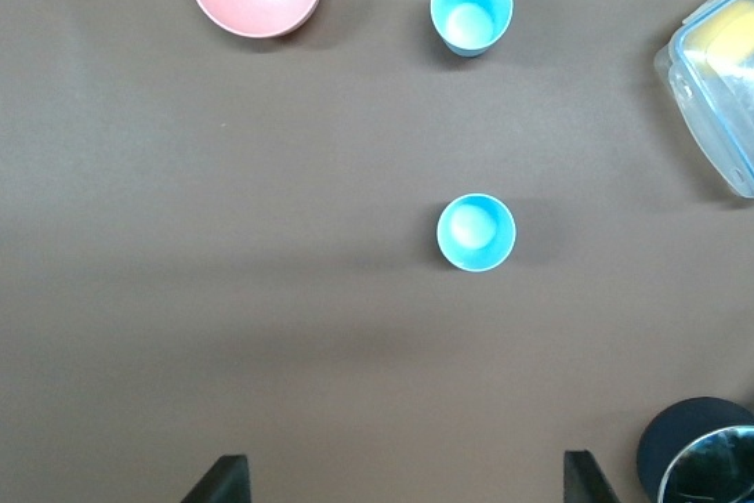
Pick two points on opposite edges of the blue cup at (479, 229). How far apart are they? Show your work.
True size ≈ 8.1 cm
Edge pixels: (449, 260), (503, 205)
Size in the image = √((503 − 449)² + (260 − 205)²) = 77 px
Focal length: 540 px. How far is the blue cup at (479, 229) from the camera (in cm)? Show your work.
Depth = focal length × true size / size in the image = 540 × 8.1 / 77 = 56.8 cm
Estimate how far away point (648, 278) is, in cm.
61.2
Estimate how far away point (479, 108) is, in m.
0.584
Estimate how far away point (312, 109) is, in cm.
58.7
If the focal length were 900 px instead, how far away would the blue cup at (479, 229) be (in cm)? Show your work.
Depth = focal length × true size / size in the image = 900 × 8.1 / 77 = 94.7 cm
